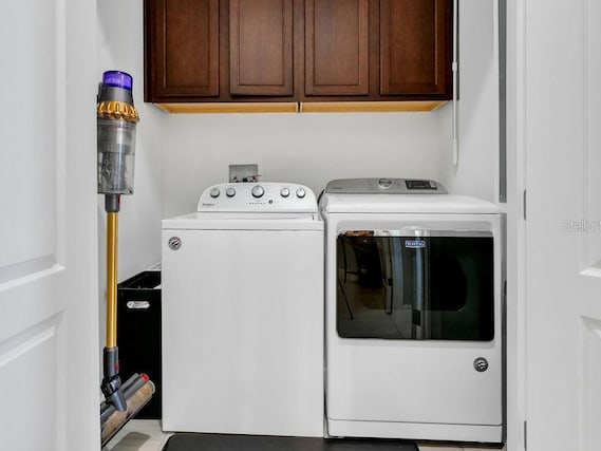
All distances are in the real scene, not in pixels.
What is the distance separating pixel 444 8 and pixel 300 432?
207 centimetres

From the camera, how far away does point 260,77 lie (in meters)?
2.07

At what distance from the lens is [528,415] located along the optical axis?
3.50 ft

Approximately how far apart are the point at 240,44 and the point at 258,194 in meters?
0.80

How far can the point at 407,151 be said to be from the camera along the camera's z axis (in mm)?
2364

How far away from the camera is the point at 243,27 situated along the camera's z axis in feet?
6.71

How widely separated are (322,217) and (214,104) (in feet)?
2.83

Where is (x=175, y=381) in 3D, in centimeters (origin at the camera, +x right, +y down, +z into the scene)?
(-49, 61, 156)

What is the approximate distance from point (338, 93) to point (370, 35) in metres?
0.33

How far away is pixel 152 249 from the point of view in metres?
2.17

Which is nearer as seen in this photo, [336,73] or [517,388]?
[517,388]

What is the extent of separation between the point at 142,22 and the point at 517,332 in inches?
83.5

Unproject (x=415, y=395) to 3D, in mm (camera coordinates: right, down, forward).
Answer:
(438, 649, 1560)

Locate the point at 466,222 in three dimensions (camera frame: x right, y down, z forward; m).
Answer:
(0.62, -0.01, 1.54)

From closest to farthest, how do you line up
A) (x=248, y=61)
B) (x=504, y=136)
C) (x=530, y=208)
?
1. (x=530, y=208)
2. (x=504, y=136)
3. (x=248, y=61)

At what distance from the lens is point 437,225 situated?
1.54 metres

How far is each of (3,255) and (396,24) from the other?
202 cm

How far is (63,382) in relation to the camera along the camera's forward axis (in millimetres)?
805

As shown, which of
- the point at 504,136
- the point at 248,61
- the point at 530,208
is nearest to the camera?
the point at 530,208

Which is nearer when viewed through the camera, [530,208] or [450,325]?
[530,208]

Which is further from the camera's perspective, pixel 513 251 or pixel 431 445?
pixel 431 445

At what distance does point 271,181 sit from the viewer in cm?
238

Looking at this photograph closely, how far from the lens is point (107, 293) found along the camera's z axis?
49.1 inches
